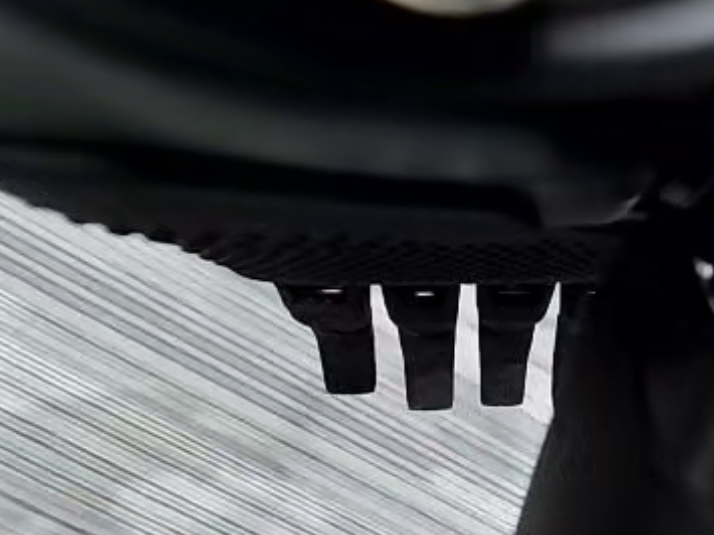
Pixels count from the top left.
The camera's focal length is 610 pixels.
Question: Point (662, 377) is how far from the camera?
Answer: 6.2 centimeters

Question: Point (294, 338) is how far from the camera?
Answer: 58.3 centimeters

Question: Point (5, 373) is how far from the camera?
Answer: 55.3 centimeters

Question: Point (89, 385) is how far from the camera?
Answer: 55.5 centimeters

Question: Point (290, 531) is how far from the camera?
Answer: 52.3 centimeters

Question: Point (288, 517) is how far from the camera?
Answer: 52.7 centimeters

